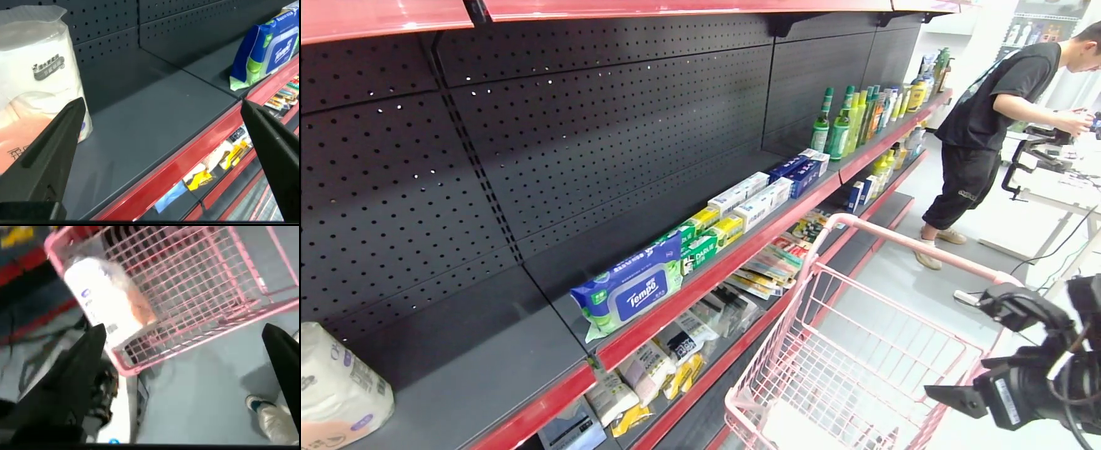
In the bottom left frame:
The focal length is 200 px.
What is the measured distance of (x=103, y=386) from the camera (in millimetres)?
935

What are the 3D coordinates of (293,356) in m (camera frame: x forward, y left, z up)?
(0.093, -0.069, -0.009)

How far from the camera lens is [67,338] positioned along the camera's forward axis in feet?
3.060

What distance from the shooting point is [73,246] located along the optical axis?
45.7 cm

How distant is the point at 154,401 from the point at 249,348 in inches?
23.43

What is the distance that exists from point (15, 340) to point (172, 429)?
99.5 cm

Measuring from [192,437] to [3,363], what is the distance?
1191 millimetres

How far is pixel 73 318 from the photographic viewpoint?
115.0cm

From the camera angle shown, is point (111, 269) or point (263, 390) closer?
point (111, 269)

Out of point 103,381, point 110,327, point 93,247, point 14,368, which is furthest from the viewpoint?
point 14,368

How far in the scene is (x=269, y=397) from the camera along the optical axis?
3.646ft

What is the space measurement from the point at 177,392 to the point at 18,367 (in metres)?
0.941

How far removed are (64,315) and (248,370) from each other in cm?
104.3

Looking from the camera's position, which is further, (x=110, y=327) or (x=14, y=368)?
(x=14, y=368)

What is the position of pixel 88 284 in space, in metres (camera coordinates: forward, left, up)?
(0.378, 0.110, 0.095)

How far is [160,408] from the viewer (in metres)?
1.150

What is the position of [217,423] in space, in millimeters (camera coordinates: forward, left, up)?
(1152, -390, -493)

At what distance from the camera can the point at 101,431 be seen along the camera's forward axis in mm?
952

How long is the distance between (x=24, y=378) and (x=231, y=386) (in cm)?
102.2

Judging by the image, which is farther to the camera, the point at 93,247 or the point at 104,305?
the point at 93,247

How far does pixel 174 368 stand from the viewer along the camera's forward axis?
1.108 m

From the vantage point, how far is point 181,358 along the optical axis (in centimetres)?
109.1

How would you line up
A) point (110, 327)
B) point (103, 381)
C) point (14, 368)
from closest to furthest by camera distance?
point (110, 327), point (103, 381), point (14, 368)
